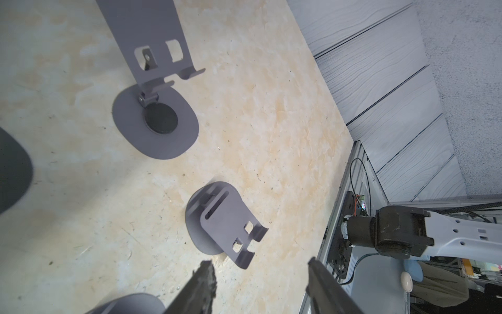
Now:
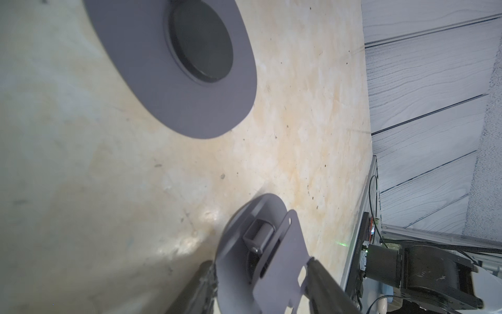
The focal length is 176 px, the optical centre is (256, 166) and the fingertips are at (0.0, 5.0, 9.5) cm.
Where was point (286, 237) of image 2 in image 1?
[225, 200]
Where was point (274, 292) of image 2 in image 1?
[222, 231]
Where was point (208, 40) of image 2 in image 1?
[162, 117]
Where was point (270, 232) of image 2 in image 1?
[214, 198]
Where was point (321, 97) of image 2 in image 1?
[261, 114]
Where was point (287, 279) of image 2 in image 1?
[232, 225]
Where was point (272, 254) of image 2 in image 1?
[215, 209]
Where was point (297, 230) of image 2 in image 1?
[235, 196]
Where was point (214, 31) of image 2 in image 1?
[165, 112]
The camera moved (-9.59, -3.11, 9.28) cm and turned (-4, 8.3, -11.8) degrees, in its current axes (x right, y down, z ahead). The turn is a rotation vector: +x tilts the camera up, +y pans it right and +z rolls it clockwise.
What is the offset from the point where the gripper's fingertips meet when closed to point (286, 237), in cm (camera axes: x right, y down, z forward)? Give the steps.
Same point in image 1: (225, 200)
Lens distortion: small
Corrected for the turn = (225, 200) rotated by (4, -8.3, 11.8) degrees = (193, 179)
Shift in x = 193 − 286 = -93 px
Pixels from centre = 193 − 256 = -63 px
Depth = (focal length × move right − pixels from centre × move ahead) ÷ shift = (176 × (-9.59) − (-63) × 9.28) ÷ (-93) = (-1687.84 − (-584.64)) ÷ (-93) = -1103.2 ÷ (-93) = 11.9 cm
Right of the camera ≈ 2.0 cm
Down from the camera ≈ 4.4 cm
From the fingertips = (right, down, depth) − fingertips = (2.0, 4.4, 11.9) − (0.0, 5.0, 9.5) = (2.0, -0.6, 2.4) cm
Is that point where the fingertips would close? no
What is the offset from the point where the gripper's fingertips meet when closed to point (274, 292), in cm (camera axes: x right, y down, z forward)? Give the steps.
Same point in image 1: (222, 231)
Lens distortion: small
Corrected for the turn = (222, 231) rotated by (4, -8.3, 11.8) degrees = (184, 209)
Shift in x = 184 − 274 = -90 px
Pixels from centre = 184 − 256 = -72 px
Depth = (focal length × move right − pixels from centre × move ahead) ÷ shift = (176 × (-9.59) − (-72) × 9.28) ÷ (-90) = (-1687.84 − (-668.16)) ÷ (-90) = -1019.68 ÷ (-90) = 11.3 cm
Right of the camera ≈ 1.1 cm
Down from the camera ≈ 7.6 cm
From the fingertips = (right, down, depth) − fingertips = (1.1, 7.6, 11.3) − (0.0, 5.0, 9.5) = (1.1, 2.6, 1.8) cm
Is that point where the fingertips would close? no
